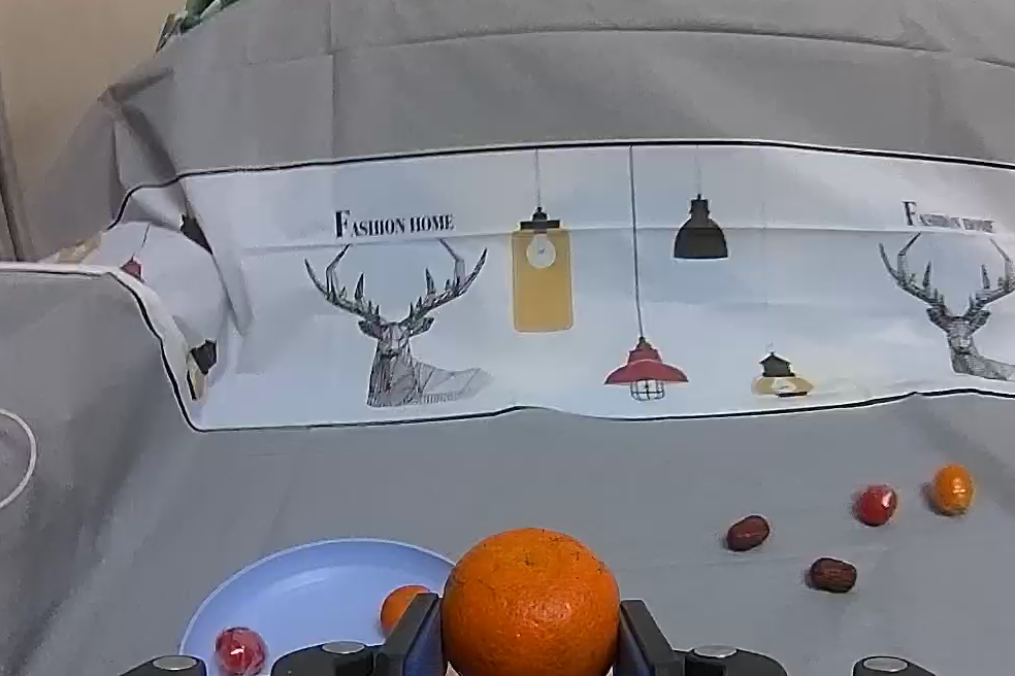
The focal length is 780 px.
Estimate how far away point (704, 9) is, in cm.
71.7
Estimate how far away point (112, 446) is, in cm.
57.1
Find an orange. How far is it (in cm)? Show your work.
Position in the image: (528, 614)
Edges: (441, 617), (618, 617)
Size in the image = 618 - 441 = 177 px
True size ≈ 3.0 cm
Depth = focal length × true size / size in the image = 780 × 3.0 / 177 = 13.2 cm
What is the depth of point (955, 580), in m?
0.486
